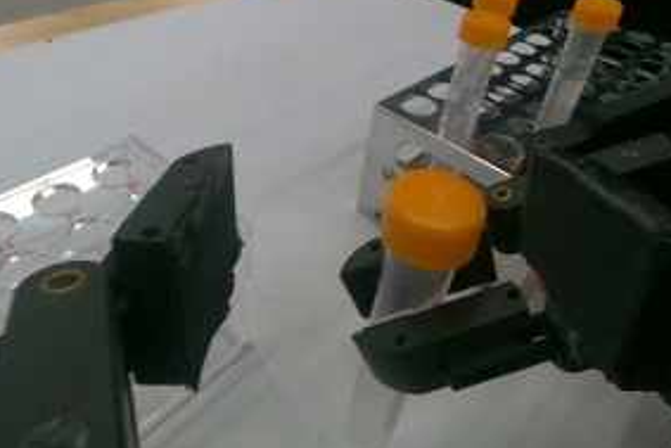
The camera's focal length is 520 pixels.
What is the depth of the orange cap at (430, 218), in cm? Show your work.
Real size ≈ 2.3 cm
Opposite edges: (384, 205), (480, 234)
Size in pixels = sqrt((480 - 384)^2 + (234 - 205)^2) = 100 px
Distance = focal length * real size / size in pixels = 520 * 2.3 / 100 = 12.0 cm
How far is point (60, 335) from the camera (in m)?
0.060
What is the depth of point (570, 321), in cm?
8.6
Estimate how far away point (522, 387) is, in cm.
22.7
